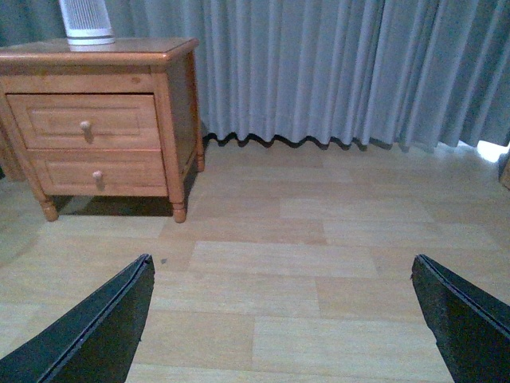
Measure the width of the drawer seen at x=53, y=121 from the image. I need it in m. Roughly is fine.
0.13
